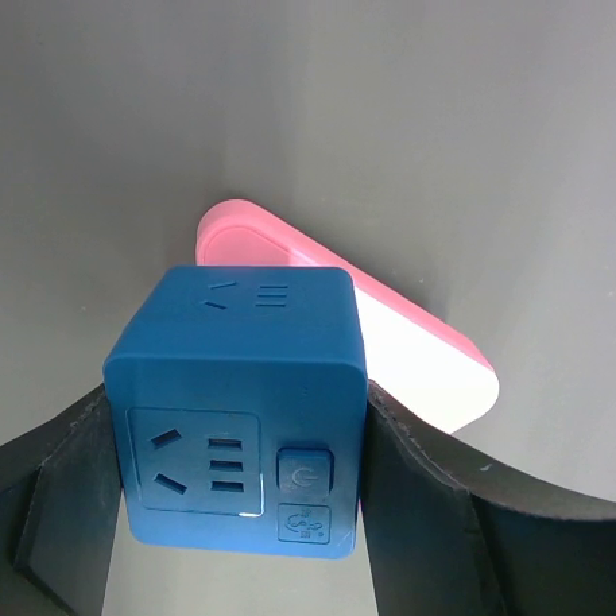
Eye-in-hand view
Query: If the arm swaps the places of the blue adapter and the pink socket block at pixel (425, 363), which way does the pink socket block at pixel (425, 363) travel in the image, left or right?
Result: left
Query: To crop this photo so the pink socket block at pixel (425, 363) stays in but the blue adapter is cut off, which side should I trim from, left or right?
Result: left
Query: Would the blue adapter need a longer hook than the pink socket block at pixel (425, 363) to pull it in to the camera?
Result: no
